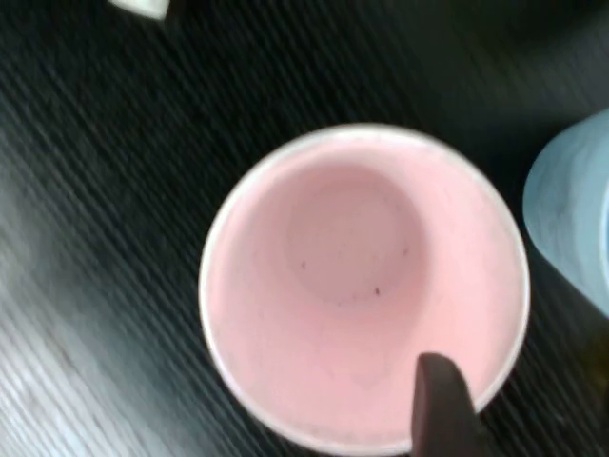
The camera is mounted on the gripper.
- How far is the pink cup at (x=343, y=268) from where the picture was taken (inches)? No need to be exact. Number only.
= 8
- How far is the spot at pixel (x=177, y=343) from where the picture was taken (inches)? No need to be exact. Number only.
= 9
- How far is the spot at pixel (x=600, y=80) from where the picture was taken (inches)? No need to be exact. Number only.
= 8
